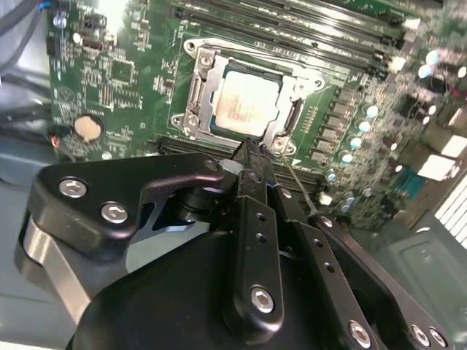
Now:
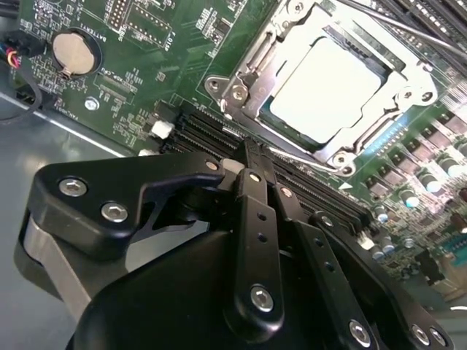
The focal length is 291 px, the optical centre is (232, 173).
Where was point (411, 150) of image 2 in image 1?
[326, 122]
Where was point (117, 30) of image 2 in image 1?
[109, 106]
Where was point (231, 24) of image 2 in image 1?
[173, 81]
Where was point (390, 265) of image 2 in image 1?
[364, 215]
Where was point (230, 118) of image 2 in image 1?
[194, 138]
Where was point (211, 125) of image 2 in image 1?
[184, 146]
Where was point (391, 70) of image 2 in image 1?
[282, 75]
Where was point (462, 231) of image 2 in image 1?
[396, 170]
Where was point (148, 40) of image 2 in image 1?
[128, 106]
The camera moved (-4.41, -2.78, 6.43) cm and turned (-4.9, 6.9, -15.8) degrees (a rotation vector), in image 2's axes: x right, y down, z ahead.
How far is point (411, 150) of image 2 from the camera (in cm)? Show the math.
Match in image 1: (326, 122)
Lens distortion: small
With the camera's turn undone = (326, 122) rotated by (4.9, -6.9, 15.8) degrees = (303, 121)
Parallax in x = 303 - 411 = -108 px
Pixels from centre = 303 - 232 = 71 px
Depth = (focal length * move right - pixels from centre * move ahead) / parallax = (291 * (-4.41) - 71 * 6.43) / (-108) = (-1283.31 - 456.53) / (-108) = -1739.84 / (-108) = 16.1 cm
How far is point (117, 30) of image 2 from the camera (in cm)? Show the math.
Match in image 1: (109, 106)
Lens distortion: small
With the camera's turn undone = (109, 106) rotated by (4.9, -6.9, 15.8) degrees = (90, 36)
Parallax in x = 90 - 117 = -27 px
Pixels from centre = 90 - 232 = -142 px
Depth = (focal length * move right - pixels from centre * move ahead) / parallax = (291 * (-4.41) - (-142) * 6.43) / (-27) = (-1283.31 - (-913.06)) / (-27) = -370.25 / (-27) = 13.7 cm
